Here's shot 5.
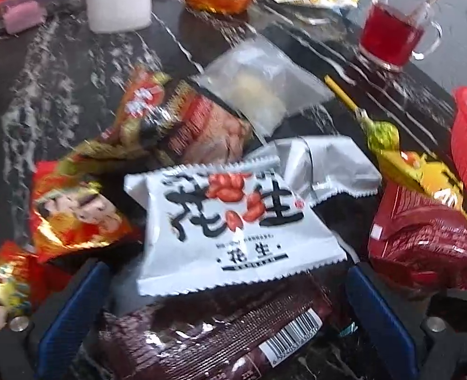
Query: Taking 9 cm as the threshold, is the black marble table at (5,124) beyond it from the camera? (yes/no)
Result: yes
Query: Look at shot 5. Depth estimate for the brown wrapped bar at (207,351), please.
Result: The brown wrapped bar at (207,351) has a depth from the camera of 9.1 cm.
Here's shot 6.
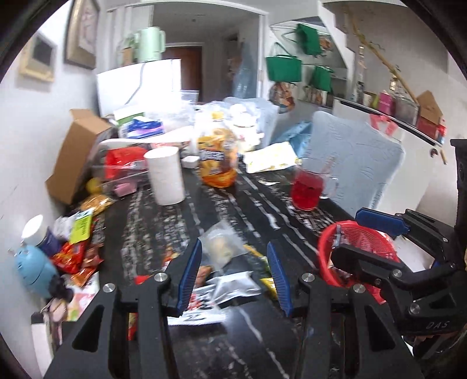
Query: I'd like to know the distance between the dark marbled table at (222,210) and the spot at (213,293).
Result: The estimated distance from the spot at (213,293) to the dark marbled table at (222,210) is 21.7 cm.
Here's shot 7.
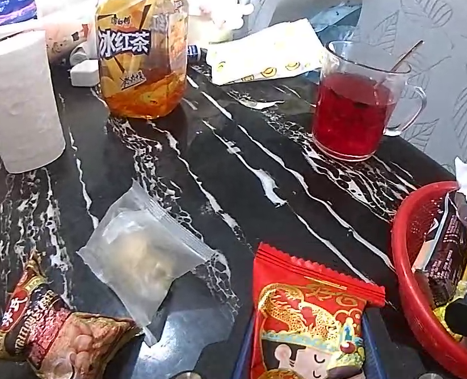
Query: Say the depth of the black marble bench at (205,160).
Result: The range from the camera to the black marble bench at (205,160) is 33.8 cm.
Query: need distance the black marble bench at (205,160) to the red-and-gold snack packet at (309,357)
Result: The straight-line distance between the black marble bench at (205,160) and the red-and-gold snack packet at (309,357) is 26.1 cm.
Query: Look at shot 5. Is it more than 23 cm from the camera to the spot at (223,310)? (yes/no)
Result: no
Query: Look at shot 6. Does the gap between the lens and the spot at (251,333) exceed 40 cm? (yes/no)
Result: no
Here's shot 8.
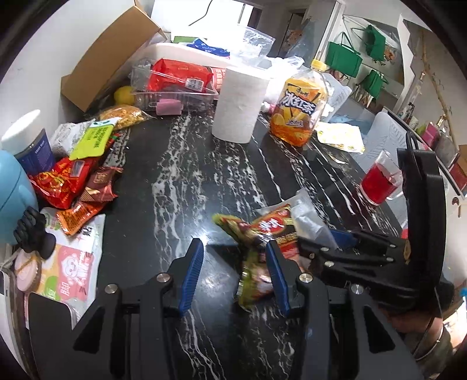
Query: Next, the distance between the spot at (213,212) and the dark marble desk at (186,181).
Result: In the real scene, the spot at (213,212) and the dark marble desk at (186,181) are separated by 5.6 cm, point to point.
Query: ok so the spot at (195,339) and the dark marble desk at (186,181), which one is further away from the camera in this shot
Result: In terms of distance to the camera, between the spot at (195,339) and the dark marble desk at (186,181) the larger belongs to the dark marble desk at (186,181).
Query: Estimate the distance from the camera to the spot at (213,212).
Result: The spot at (213,212) lies at roughly 20.6 cm from the camera.
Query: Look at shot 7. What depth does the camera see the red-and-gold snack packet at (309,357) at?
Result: The distance from the camera to the red-and-gold snack packet at (309,357) comes out to 9.4 cm.
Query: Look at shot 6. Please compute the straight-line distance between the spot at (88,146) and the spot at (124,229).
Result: A string stretched from the spot at (88,146) to the spot at (124,229) would measure 24.0 cm.
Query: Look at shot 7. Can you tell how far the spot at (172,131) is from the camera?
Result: The picture puts the spot at (172,131) at a depth of 37.7 cm.
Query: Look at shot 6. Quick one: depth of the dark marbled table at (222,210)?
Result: The z-distance from the camera to the dark marbled table at (222,210) is 41.4 cm.
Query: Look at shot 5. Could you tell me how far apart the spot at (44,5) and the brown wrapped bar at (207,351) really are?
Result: The spot at (44,5) and the brown wrapped bar at (207,351) sit about 43.3 cm from each other.
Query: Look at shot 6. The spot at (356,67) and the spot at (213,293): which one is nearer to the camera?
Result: Of the spot at (356,67) and the spot at (213,293), the shallower in depth is the spot at (213,293).
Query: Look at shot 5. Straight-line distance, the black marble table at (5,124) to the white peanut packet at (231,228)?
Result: A string stretched from the black marble table at (5,124) to the white peanut packet at (231,228) would measure 19.5 cm.
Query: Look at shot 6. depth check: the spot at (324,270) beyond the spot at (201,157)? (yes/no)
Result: no
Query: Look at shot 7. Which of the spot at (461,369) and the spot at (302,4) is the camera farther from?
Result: Comparing the spot at (302,4) and the spot at (461,369), the more distant object is the spot at (302,4).
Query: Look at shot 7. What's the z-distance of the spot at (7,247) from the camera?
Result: By my estimate, the spot at (7,247) is 24.9 cm from the camera.
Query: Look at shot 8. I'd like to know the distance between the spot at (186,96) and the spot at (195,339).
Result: The distance from the spot at (186,96) to the spot at (195,339) is 40.6 cm.
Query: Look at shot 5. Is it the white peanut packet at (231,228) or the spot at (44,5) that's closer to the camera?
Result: The white peanut packet at (231,228) and the spot at (44,5) differ in depth, and the closer of them is the white peanut packet at (231,228).
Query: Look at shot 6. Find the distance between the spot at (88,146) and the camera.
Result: The camera sees the spot at (88,146) at a depth of 33.4 cm.
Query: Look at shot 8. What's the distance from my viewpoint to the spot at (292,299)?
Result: The distance from the camera to the spot at (292,299) comes out to 6.6 cm.
